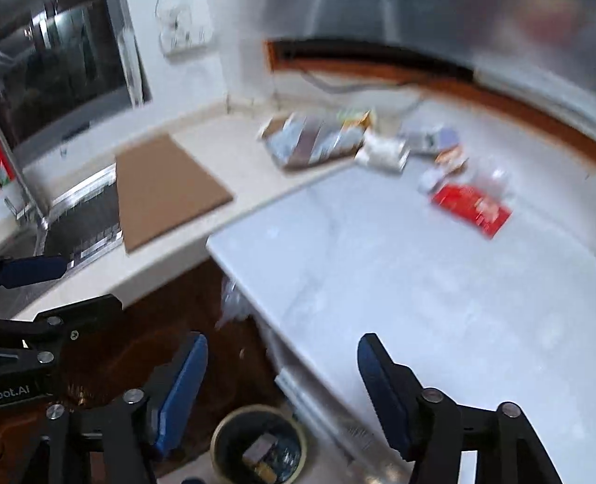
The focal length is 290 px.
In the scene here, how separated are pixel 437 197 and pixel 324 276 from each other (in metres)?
0.20

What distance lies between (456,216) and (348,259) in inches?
6.18

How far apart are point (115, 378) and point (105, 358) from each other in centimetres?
5.5

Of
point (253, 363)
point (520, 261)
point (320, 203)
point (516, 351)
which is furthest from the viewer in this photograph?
point (253, 363)

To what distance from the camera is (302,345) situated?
0.23 meters

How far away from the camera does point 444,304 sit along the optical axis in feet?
0.77

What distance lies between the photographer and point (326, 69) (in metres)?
0.61

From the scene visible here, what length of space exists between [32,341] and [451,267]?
0.34m

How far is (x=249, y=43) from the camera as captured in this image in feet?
2.23

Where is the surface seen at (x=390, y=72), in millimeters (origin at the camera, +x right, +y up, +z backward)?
(190, 343, -491)

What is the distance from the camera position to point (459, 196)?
1.133ft

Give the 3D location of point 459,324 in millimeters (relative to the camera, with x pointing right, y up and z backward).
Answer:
(143, -68, -218)

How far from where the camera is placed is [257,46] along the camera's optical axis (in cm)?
67.8

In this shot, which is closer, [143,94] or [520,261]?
[520,261]

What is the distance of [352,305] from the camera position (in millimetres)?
250

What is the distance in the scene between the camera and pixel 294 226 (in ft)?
1.12

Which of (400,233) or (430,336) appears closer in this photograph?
(430,336)

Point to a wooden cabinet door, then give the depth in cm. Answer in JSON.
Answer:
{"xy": [138, 344], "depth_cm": 36.6}
